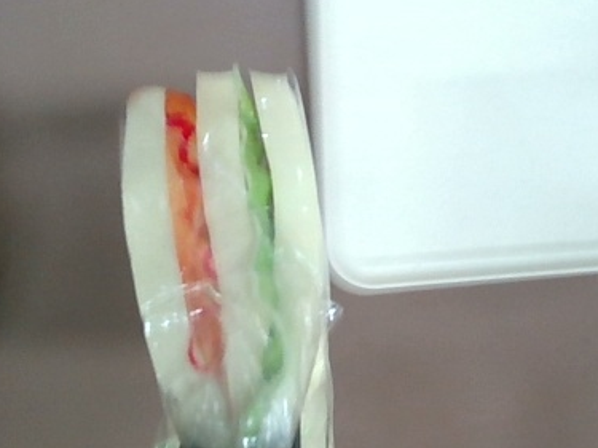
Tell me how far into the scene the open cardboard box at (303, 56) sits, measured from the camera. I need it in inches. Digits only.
Not visible
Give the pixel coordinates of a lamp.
Lamp not visible
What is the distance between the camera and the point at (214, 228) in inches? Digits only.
5.5
